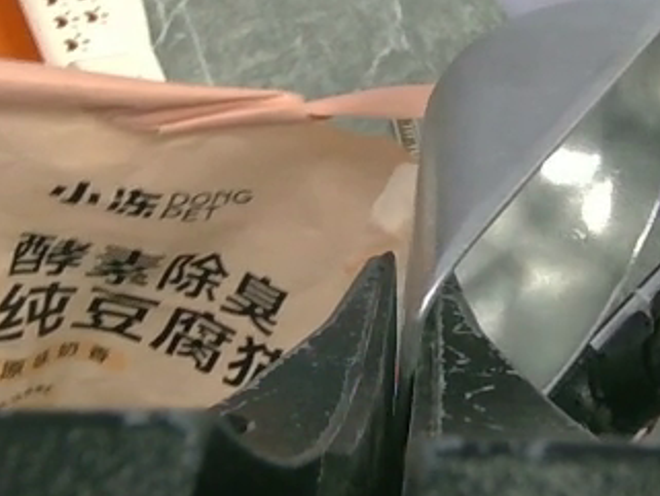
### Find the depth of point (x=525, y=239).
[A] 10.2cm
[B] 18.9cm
B

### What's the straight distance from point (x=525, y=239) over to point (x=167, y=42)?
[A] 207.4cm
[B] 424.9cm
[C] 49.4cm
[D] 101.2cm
C

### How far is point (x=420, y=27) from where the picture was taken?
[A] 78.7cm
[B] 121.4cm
A

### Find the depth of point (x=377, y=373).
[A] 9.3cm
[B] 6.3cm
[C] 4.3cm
A

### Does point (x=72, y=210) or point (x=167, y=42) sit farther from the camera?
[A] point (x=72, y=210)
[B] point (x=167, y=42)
B

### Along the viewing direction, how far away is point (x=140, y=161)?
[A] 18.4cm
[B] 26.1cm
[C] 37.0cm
B

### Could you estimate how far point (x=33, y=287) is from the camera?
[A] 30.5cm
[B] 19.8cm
A

